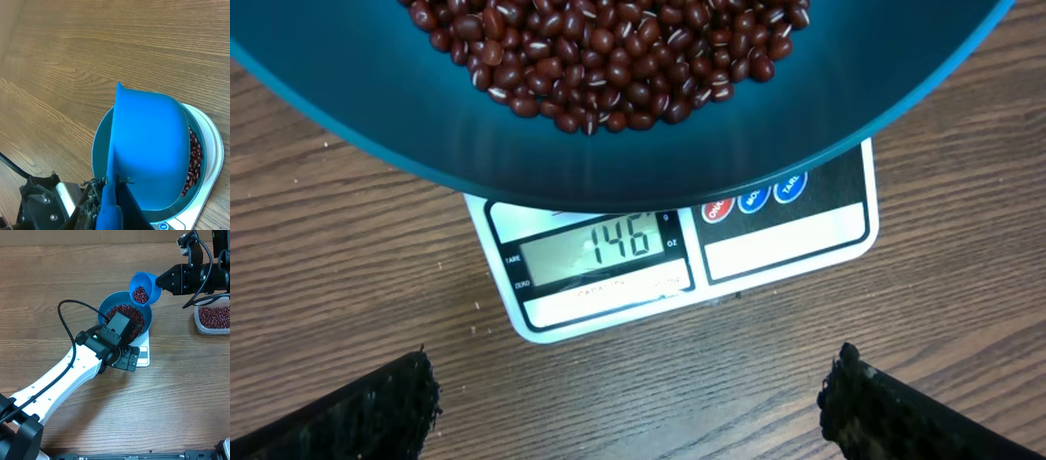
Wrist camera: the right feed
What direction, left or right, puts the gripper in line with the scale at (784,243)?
Right.

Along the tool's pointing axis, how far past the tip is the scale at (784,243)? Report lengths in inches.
~3.0 inches.

